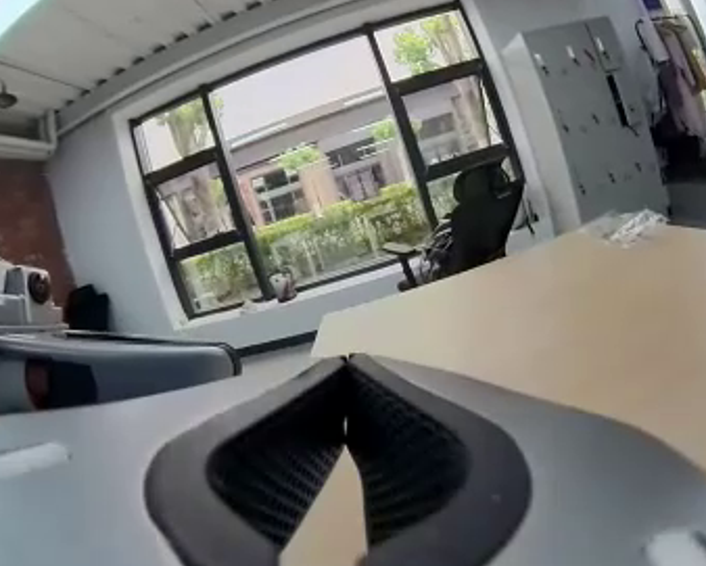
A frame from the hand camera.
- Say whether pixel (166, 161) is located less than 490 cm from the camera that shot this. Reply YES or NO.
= YES
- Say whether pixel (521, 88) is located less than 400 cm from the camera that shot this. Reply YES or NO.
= YES
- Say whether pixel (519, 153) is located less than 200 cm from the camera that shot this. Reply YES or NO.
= NO
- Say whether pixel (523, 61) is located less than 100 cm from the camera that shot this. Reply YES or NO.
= NO
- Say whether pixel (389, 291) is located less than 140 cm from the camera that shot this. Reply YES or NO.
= NO
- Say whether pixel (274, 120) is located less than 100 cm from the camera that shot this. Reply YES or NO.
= NO
